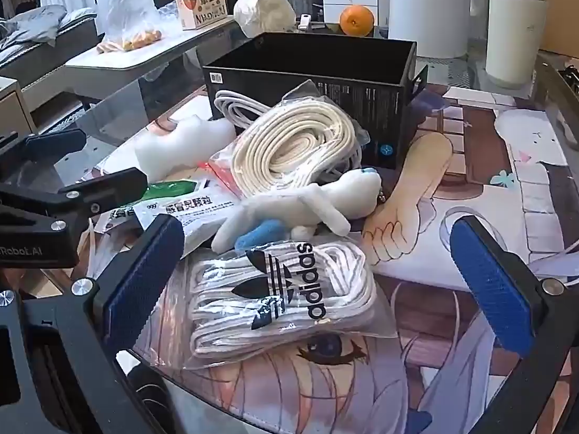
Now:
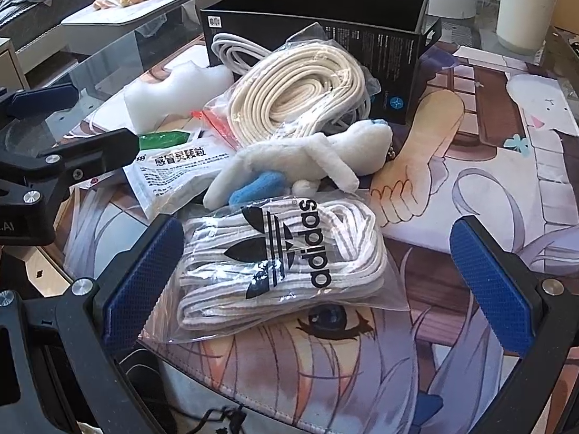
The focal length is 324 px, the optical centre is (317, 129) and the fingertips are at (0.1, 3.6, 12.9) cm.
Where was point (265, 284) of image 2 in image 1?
[267, 317]
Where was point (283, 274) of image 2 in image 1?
[284, 308]
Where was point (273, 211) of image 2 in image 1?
[274, 253]
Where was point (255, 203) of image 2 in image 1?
[258, 247]
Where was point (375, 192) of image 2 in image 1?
[367, 234]
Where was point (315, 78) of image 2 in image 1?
[309, 132]
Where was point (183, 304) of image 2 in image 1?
[195, 335]
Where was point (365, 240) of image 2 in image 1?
[356, 277]
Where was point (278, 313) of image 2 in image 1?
[280, 341]
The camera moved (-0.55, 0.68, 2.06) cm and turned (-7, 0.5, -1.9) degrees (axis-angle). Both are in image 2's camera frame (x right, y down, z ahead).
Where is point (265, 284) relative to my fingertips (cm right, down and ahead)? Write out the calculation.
Match in image 1: (267, 317)
Lens distortion: too large to triangulate
Depth ~ 12.2 cm
Right of the camera ~ -2.2 cm
Down from the camera ~ 6.5 cm
Offset = (right, down, depth) - fingertips = (-2.2, 6.5, 12.2) - (0.1, 3.6, 12.9) = (-2.3, 2.9, -0.7) cm
Would the fingertips close on that exact spot? no
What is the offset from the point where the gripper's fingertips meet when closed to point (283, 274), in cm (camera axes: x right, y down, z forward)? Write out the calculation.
Match in image 1: (284, 308)
Lens distortion: too large to triangulate
Depth ~ 12.6 cm
Right of the camera ~ -1.4 cm
Down from the camera ~ 6.1 cm
Offset = (right, down, depth) - fingertips = (-1.4, 6.1, 12.6) - (0.1, 3.6, 12.9) = (-1.5, 2.5, -0.3) cm
Would the fingertips close on that exact spot? no
